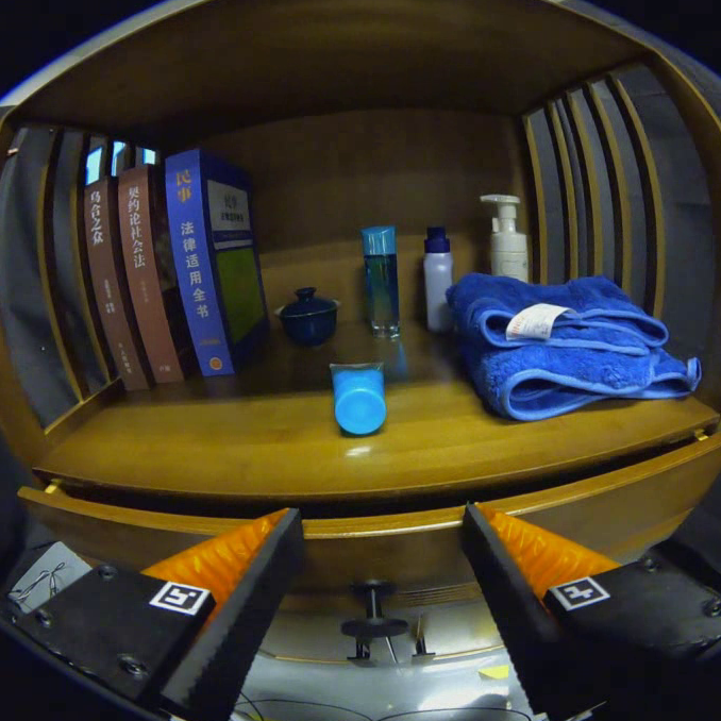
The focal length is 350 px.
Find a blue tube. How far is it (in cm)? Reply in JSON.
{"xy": [358, 396], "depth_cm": 20.3}
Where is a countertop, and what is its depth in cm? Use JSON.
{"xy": [223, 448], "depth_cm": 20.5}
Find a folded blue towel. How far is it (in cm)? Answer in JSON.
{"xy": [568, 357], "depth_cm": 19.1}
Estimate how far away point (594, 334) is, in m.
0.20
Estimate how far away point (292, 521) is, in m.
0.12
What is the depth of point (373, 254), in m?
0.35
